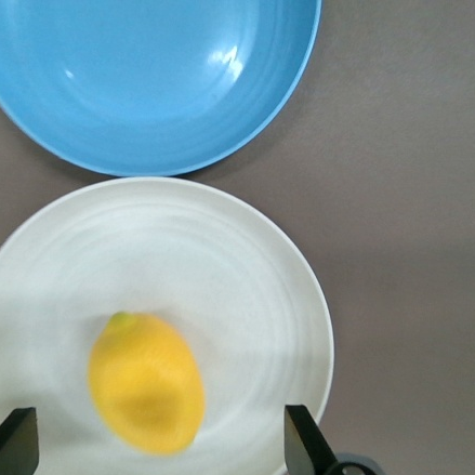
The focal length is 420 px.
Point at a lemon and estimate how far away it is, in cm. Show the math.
Pixel: (144, 378)
Edge pixels: (127, 312), (162, 453)
Size in pixels = sqrt((162 - 127)^2 + (453 - 312)^2) = 145 px
True size: about 9.0 cm
Depth = focal length * true size / size in pixels = 420 * 9.0 / 145 = 26.1 cm
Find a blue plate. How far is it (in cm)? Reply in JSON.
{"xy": [129, 87], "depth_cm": 27.3}
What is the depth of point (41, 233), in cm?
26.5
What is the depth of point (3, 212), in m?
0.296
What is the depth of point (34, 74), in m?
0.267
